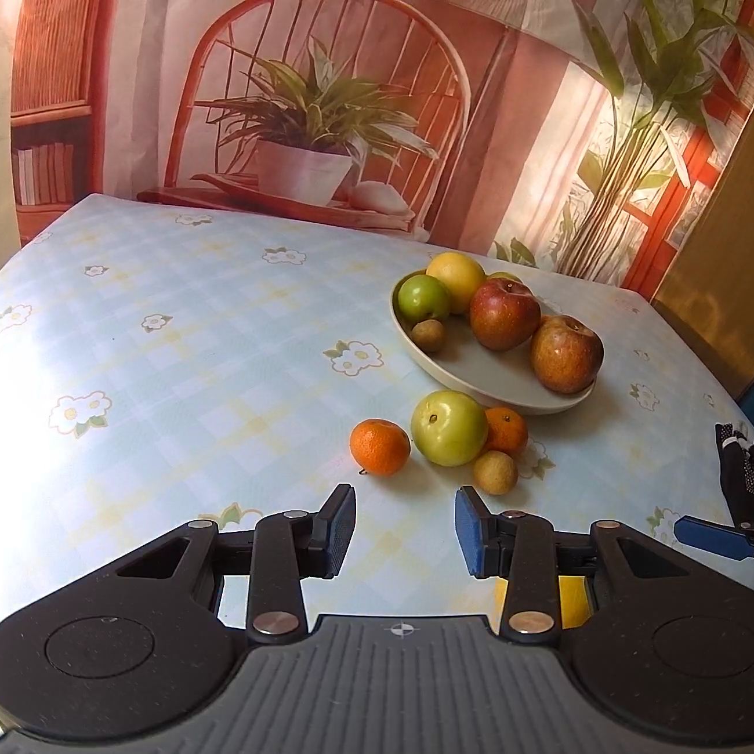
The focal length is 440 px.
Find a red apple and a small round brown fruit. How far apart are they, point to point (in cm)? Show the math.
Red apple: pixel (503, 307), depth: about 33.6 cm
Small round brown fruit: pixel (493, 470), depth: about 25.7 cm
Gap in the image plane: about 11.7 cm
Depth gap = 33.6 - 25.7 = 7.9 cm
Distance = sqrt(gap in the image plane^2 + depth gap^2) = sqrt(11.7^2 + 7.9^2) = 14.1 cm
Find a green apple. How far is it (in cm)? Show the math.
Pixel: (448, 422)
Opposite edges: (410, 428), (488, 428)
Apparent size = 488 - 410 = 78 px
Physical size: about 4.7 cm
Distance = focal length * physical size / apparent size = 440 * 4.7 / 78 = 26.5 cm
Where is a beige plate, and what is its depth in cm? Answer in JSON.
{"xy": [510, 373], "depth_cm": 36.5}
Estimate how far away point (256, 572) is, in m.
0.075
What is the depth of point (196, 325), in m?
0.309
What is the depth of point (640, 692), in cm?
4.1
